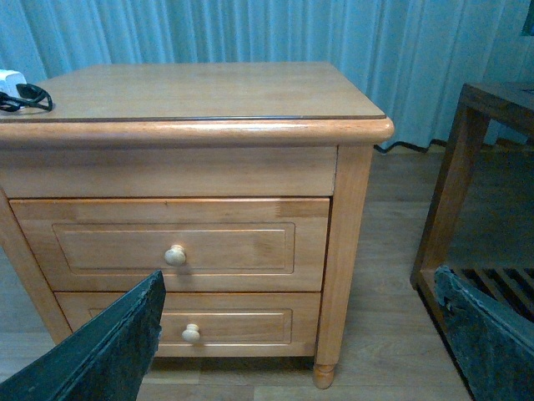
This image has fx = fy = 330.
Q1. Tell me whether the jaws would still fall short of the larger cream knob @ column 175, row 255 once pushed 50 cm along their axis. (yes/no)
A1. no

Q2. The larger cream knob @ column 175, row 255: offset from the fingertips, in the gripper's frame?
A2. left: 11.9 cm, down: 18.2 cm and forward: 23.8 cm

